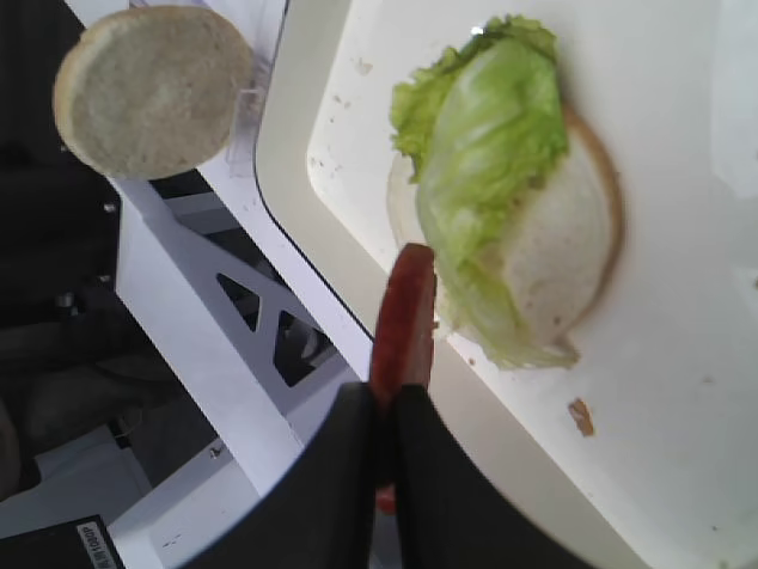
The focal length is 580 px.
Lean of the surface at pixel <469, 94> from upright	65°
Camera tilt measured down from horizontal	39°
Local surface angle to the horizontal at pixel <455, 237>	10°
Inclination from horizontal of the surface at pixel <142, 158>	90°
